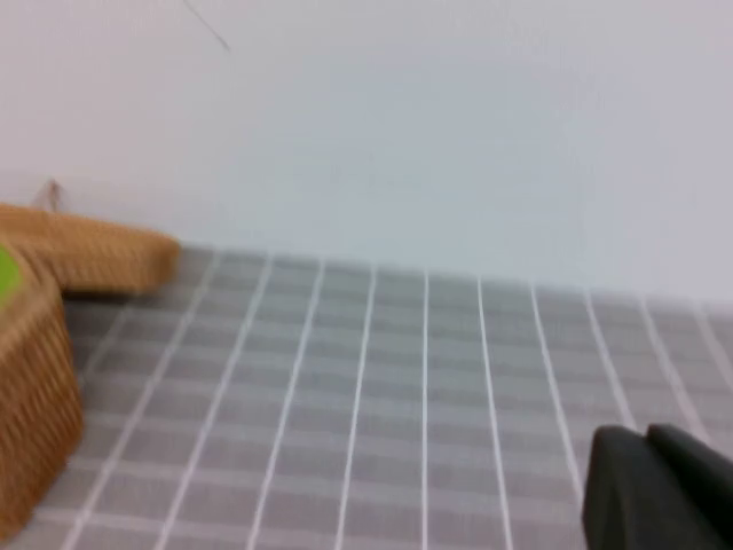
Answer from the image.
> Estimate how far from the lens the spot at <491, 130> is. Tell me briefly.
Approximately 22.8 inches.
> Out of the spot at <20, 157> and the spot at <599, 448>, which is closer in? Tell me briefly.
Should be the spot at <599, 448>.
> How far does the spot at <581, 246> lie from the point of view of this shot? Tell me briefly.
Close to 25.2 inches.
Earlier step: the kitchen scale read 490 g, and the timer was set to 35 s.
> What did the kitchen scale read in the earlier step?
490 g
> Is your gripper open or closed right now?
I can't tell for sure, because only a dark part of it shows at the lower right corner.
> Say the depth of the basket near <29, 378>. Tell me briefly.
Around 14.5 inches.
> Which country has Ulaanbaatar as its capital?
Mongolia
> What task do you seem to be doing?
It isn't clear, but it may involve the woven items on the left of the tiled surface.
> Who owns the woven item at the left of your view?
Can't tell from a photo
